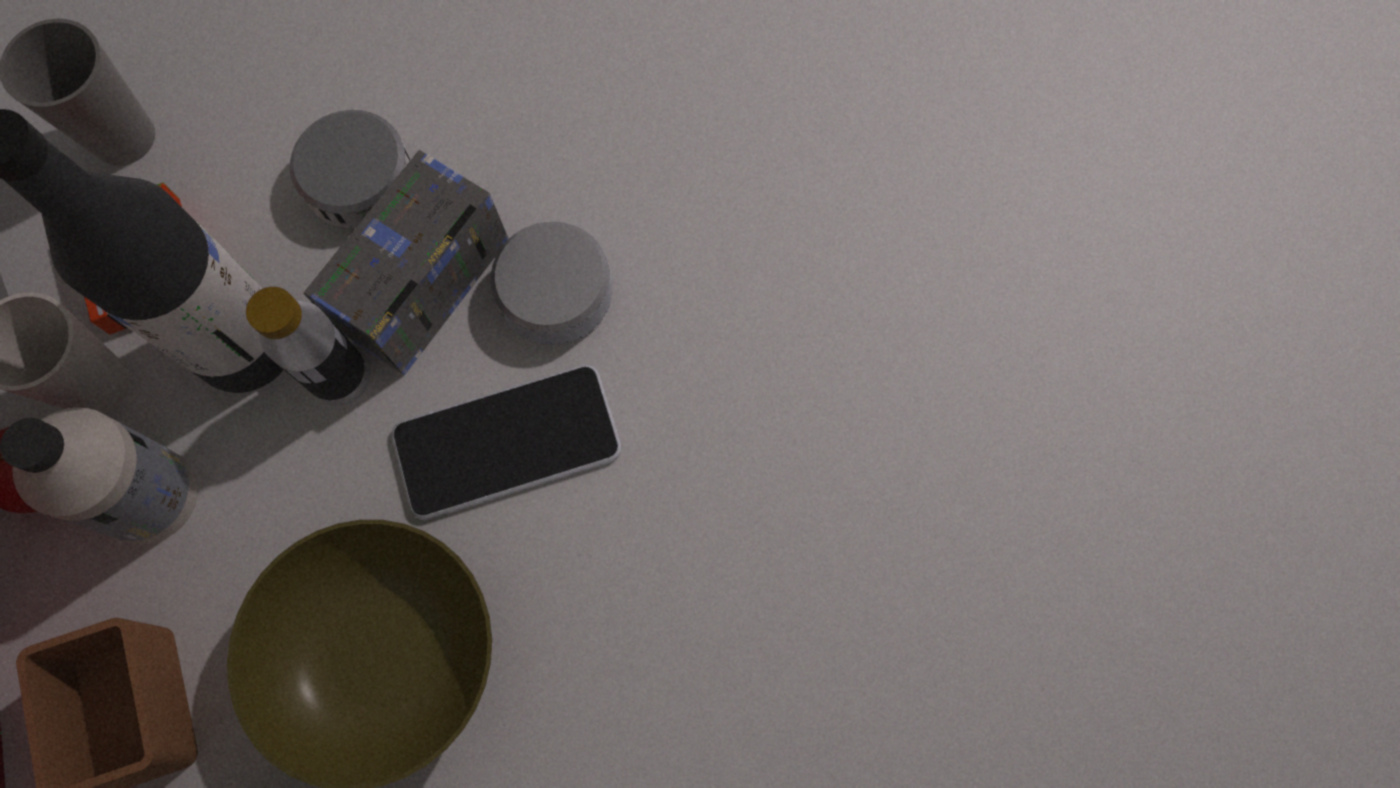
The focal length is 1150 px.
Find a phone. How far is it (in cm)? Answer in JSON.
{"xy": [505, 442], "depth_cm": 81.1}
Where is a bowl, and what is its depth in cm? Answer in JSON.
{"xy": [359, 654], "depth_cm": 77.4}
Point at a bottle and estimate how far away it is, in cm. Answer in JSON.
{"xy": [308, 346], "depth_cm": 73.2}
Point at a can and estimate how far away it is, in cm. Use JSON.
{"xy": [552, 283], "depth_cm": 81.6}
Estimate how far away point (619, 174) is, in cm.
87.9
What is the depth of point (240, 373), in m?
0.800
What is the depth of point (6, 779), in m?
0.758
